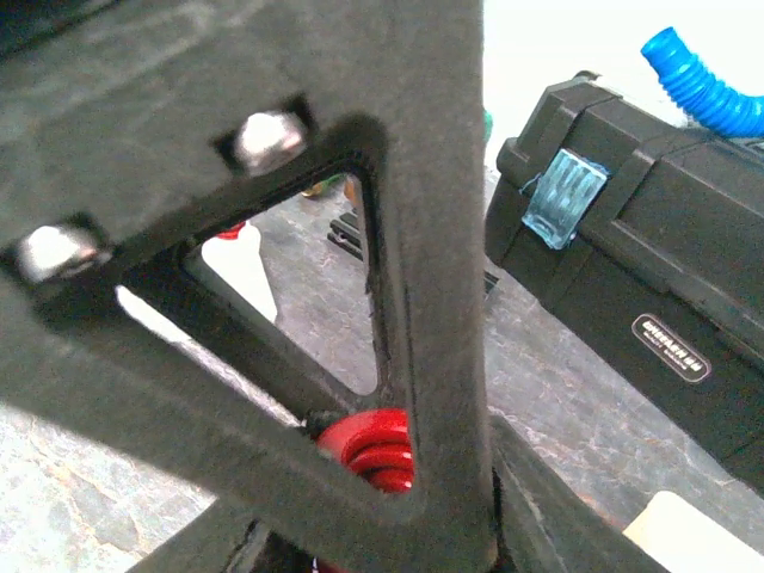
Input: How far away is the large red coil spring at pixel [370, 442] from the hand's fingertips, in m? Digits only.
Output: 0.013
